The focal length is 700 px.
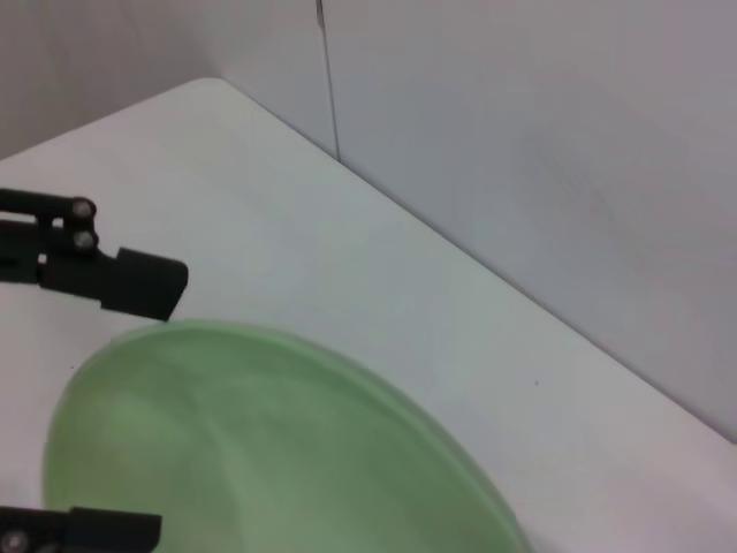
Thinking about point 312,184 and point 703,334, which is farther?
point 312,184

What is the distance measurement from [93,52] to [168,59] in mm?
248

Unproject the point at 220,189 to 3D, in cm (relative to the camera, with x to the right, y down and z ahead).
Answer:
(-12.9, -7.3, 57.7)

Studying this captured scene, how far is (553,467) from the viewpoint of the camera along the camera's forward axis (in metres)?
0.39

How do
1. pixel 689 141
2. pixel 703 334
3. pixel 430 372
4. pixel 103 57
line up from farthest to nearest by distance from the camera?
pixel 103 57 → pixel 430 372 → pixel 703 334 → pixel 689 141

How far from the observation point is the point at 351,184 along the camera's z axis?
0.57 m

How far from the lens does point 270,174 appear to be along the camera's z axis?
58.5cm

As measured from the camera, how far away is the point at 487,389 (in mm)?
425

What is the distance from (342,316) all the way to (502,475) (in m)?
0.15

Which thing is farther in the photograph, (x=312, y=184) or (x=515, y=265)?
(x=312, y=184)

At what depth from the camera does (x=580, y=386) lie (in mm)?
423

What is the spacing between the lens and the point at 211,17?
0.62 m

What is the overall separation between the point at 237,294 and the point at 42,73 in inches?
24.20

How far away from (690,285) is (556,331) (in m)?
0.11

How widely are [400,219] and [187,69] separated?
329 millimetres

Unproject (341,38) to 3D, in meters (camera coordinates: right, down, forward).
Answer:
(-0.024, -0.165, 0.483)

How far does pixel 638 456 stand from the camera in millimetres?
390

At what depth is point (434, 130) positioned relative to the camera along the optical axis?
0.46m

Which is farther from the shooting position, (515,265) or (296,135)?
(296,135)

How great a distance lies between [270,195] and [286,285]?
0.10 metres

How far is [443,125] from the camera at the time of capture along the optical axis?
44.5cm

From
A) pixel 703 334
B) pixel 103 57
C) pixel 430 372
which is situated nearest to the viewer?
pixel 703 334

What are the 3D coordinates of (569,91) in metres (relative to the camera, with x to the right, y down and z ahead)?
(0.097, -0.094, 0.352)
